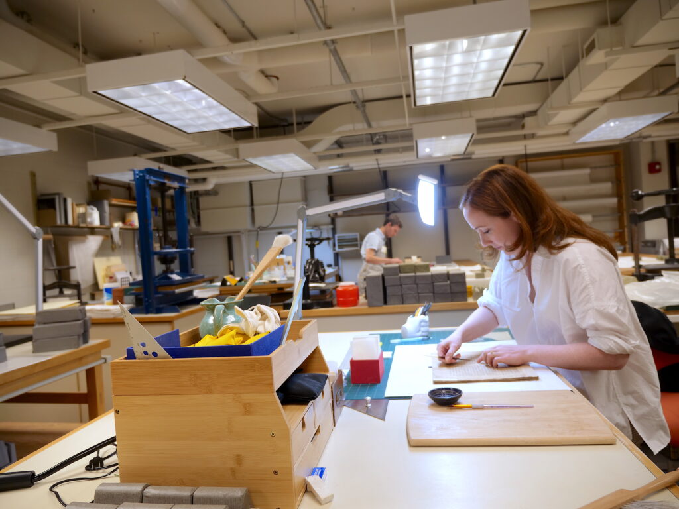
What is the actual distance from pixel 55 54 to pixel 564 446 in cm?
451

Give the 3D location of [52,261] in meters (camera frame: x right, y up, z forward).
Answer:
(-3.90, -0.09, 6.30)

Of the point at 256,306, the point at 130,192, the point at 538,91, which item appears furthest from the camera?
the point at 130,192

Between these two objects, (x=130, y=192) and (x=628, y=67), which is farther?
(x=130, y=192)

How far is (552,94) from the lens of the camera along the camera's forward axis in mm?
6344

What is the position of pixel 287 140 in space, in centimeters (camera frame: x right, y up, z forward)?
(-58, 127, 517)

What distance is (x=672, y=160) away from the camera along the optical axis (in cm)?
880

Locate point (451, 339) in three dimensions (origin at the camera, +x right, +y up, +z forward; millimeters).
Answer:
(435, -332, 1802)

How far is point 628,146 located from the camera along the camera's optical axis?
9.33m

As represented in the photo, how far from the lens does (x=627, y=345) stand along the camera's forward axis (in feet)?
4.50

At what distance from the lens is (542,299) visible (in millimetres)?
1642

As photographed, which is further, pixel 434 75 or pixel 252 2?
pixel 252 2

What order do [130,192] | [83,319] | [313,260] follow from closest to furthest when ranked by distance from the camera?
[83,319] < [313,260] < [130,192]

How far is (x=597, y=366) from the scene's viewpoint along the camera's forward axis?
4.65 ft

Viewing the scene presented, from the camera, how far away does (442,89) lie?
3.43m

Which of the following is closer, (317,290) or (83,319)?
(83,319)

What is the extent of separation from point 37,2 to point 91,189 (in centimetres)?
378

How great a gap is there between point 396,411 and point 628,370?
0.80 metres

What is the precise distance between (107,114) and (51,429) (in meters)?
3.14

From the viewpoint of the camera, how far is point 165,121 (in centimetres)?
372

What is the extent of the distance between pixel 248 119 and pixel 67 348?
6.81 feet

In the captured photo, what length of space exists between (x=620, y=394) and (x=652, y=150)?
920cm

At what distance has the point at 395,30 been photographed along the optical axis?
3404 mm
